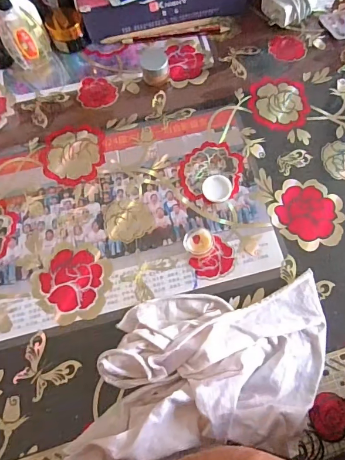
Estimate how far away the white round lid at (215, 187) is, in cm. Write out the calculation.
Opposite edges: (201, 188), (233, 188)
Physical size ≈ 3.5 cm
Apparent size = 233 - 201 = 32 px
Focal length ≈ 370 px
Distance from the camera = focal length · physical size / apparent size = 370 · 3.5 / 32 = 40.5 cm
